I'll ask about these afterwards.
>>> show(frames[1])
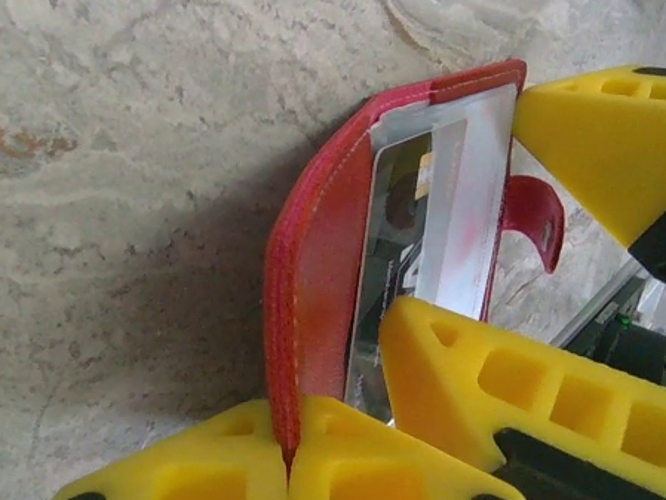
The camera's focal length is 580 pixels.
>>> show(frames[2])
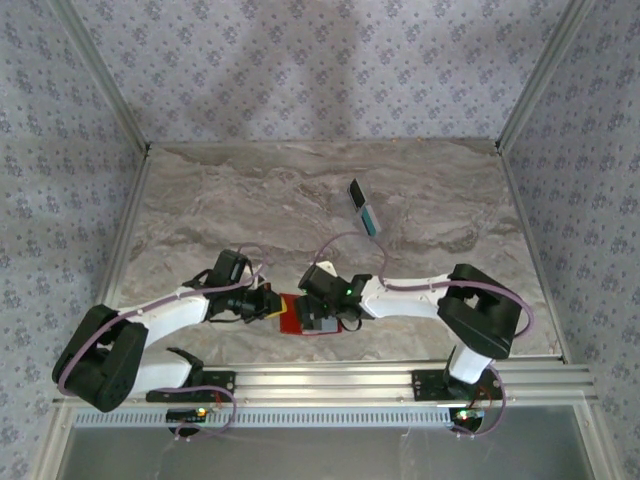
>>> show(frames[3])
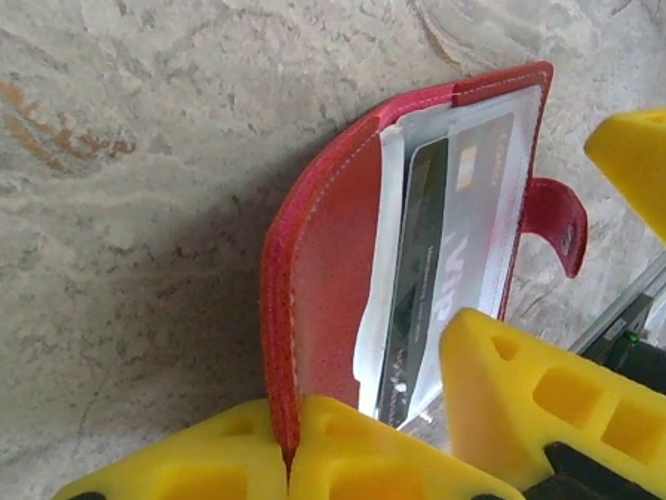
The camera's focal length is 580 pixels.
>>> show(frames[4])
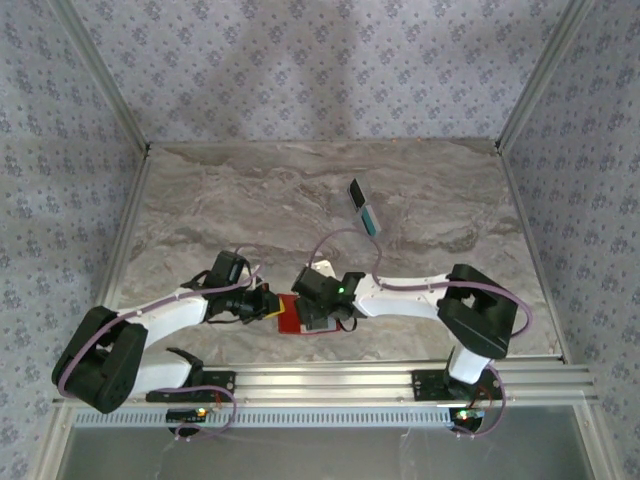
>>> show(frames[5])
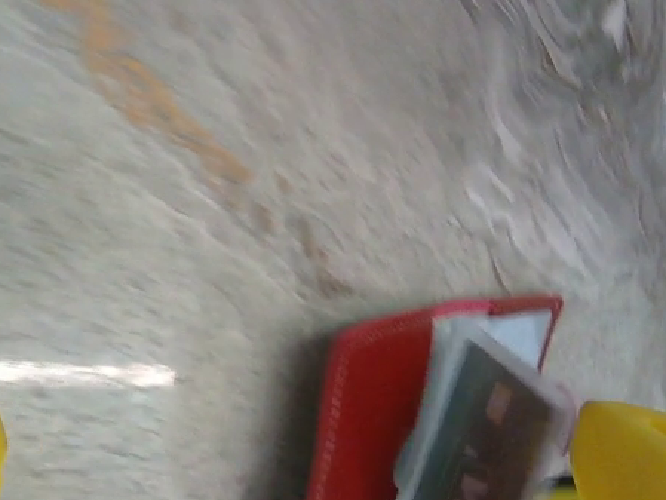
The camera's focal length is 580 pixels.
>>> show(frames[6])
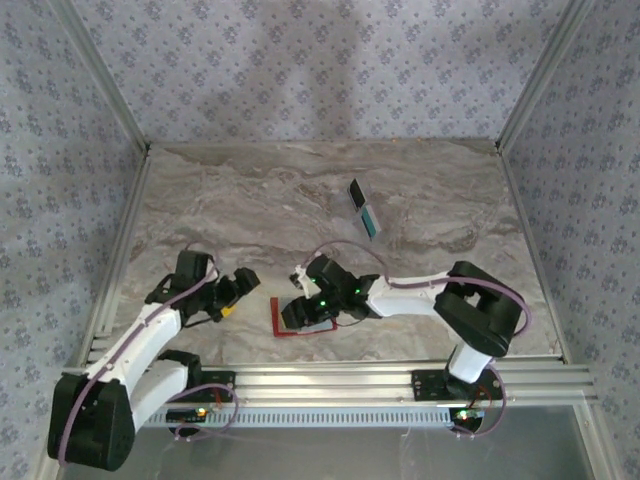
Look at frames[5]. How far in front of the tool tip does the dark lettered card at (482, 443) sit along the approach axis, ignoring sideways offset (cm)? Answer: Estimated 6.1 centimetres.
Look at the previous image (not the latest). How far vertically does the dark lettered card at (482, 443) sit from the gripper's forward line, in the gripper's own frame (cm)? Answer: Target offset 6.8 centimetres down.
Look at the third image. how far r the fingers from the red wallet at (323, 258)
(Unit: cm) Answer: I estimate 3.0 centimetres.
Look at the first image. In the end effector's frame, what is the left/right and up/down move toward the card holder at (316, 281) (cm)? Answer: Approximately 0.5 centimetres to the right and 1.4 centimetres up.
